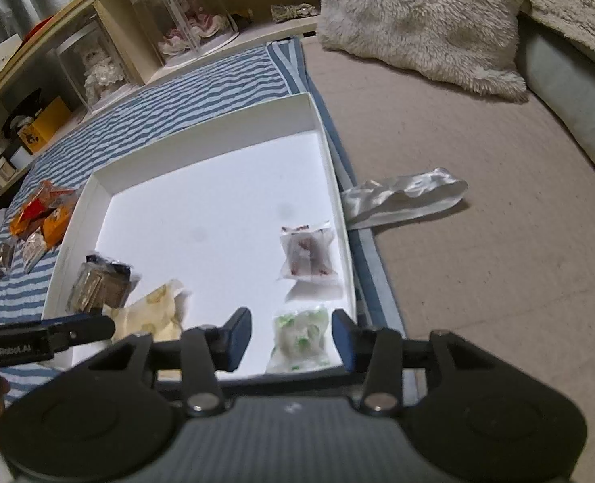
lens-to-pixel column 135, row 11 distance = 45.6 centimetres.
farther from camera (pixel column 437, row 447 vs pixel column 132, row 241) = Pixel column 132, row 241.
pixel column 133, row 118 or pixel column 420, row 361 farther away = Pixel column 133, row 118.
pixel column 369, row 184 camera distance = 27.1 centimetres.
